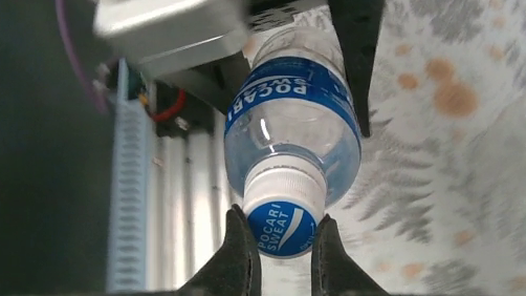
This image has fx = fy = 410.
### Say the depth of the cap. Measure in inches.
5.3 in.

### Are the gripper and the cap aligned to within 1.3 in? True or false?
True.

